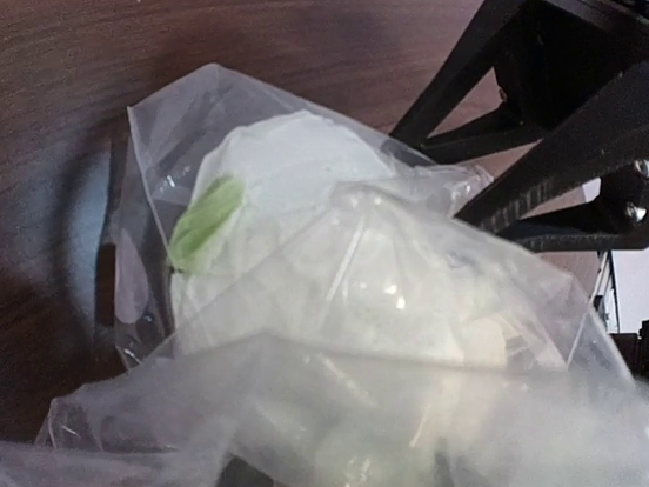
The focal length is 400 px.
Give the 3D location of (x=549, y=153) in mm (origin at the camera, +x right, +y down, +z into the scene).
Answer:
(55, -22, 84)

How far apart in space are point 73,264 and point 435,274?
0.11m

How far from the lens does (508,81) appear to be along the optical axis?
0.427ft

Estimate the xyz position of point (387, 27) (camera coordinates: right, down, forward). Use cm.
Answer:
(3.7, -13.2, 21.6)

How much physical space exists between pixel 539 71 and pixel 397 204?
86mm

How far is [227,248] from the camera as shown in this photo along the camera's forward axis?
0.09 meters

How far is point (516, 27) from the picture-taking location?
0.11 m

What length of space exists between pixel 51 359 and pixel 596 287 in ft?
1.94

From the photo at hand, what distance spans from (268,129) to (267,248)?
3.5 cm

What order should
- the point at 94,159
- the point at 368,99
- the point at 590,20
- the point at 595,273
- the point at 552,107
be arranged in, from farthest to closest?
1. the point at 595,273
2. the point at 368,99
3. the point at 552,107
4. the point at 94,159
5. the point at 590,20

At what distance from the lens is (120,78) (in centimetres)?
11.9

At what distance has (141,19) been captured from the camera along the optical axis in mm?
123

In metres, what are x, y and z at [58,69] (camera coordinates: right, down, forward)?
(-0.090, -0.058, 0.104)

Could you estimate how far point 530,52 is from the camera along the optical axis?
11.7 centimetres

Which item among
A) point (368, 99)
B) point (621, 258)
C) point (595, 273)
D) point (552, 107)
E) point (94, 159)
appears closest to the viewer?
point (94, 159)

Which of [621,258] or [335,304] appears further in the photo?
[621,258]

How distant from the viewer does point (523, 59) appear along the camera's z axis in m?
0.12

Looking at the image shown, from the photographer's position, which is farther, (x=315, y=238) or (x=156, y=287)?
(x=156, y=287)

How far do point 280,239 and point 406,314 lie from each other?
0.116ft

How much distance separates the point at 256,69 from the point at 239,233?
0.09 metres

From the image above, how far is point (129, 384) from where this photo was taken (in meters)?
0.11

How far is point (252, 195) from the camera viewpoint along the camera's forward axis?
0.315 ft

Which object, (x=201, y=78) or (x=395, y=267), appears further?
(x=201, y=78)
